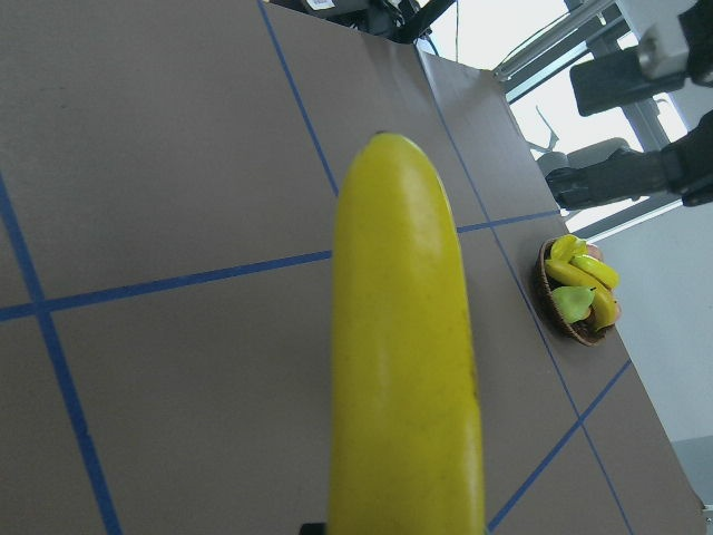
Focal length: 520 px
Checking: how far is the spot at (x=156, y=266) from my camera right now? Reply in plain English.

18.3 inches from the camera.

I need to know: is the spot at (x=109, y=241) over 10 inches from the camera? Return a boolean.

True

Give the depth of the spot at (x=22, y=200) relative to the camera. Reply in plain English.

Its depth is about 16.0 inches.

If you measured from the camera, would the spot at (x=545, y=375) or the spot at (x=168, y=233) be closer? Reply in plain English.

Pretty sure it's the spot at (x=168, y=233).

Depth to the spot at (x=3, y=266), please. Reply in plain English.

15.0 inches or so.

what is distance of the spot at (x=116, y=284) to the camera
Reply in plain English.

Close to 17.1 inches.

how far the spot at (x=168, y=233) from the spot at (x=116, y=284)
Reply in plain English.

They're about 2.9 inches apart.

